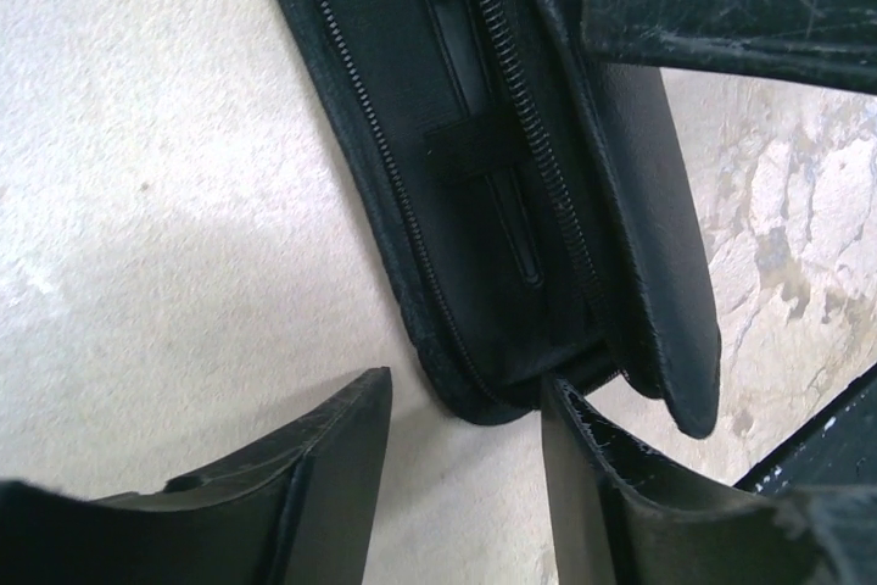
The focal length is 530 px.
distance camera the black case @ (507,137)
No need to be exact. About 15cm
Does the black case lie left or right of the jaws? Right
